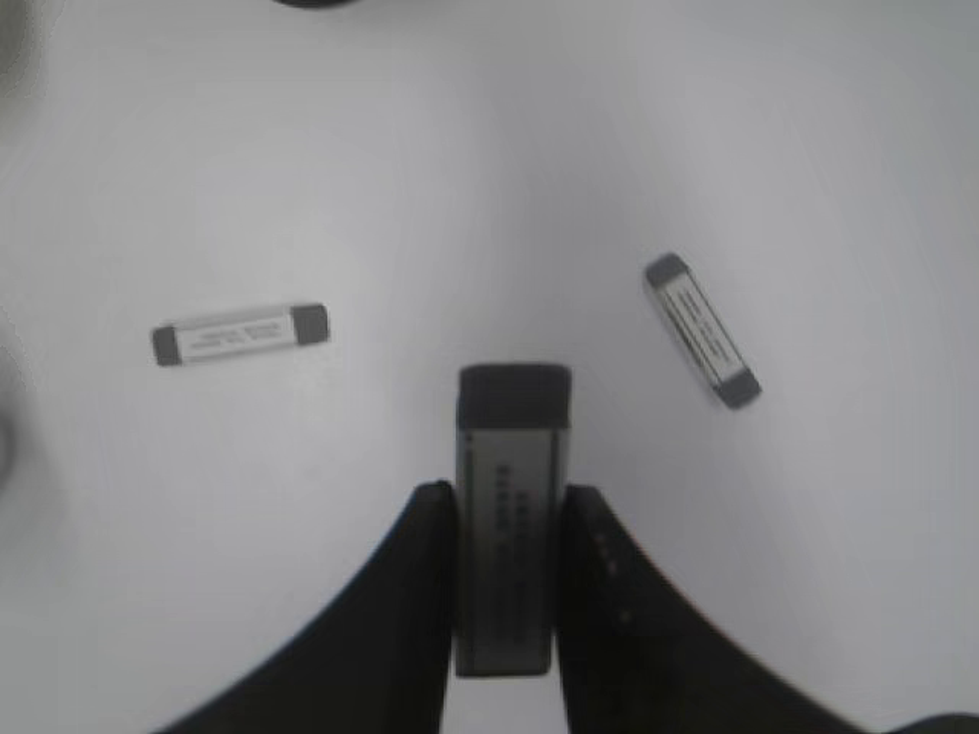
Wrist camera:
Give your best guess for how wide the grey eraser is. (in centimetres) Approximately 1.5 centimetres.
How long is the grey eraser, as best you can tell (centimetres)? Approximately 5.1 centimetres.
